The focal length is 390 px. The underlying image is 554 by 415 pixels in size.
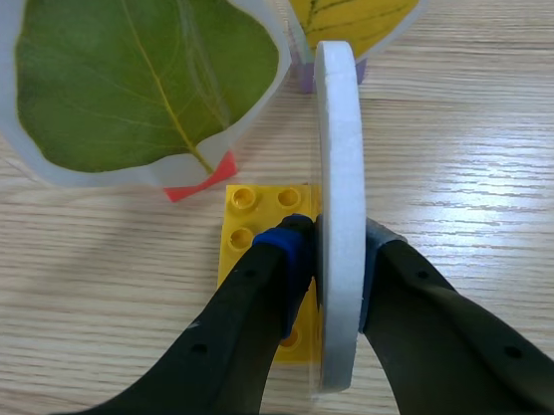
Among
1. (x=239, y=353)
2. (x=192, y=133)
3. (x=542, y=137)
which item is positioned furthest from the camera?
(x=542, y=137)

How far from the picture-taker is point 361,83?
195 millimetres

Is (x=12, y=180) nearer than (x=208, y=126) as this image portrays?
No

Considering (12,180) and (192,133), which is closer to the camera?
(192,133)

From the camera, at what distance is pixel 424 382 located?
9.8cm

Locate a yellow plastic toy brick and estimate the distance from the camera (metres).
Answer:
(255, 214), 0.184 metres

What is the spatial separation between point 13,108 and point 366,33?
5.07 inches

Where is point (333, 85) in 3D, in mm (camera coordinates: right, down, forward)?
(15, -33, 107)

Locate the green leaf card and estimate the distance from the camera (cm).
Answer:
(141, 70), 10.6 cm

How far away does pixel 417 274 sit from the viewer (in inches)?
4.28

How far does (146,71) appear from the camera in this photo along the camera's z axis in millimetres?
107

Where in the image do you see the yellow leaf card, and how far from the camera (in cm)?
(355, 0), 14.6 cm

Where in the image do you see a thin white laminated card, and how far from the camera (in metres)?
(335,119), 0.103 metres

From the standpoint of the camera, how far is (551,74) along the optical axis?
191 millimetres

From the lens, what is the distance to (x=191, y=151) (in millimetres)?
143

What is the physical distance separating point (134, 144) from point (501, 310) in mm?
146

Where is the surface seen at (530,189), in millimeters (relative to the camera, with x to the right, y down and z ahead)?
(111, -8, 165)

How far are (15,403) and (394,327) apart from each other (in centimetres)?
13.8

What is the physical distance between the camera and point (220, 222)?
169 millimetres

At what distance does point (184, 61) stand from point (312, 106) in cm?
9.2

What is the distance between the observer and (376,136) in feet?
0.599
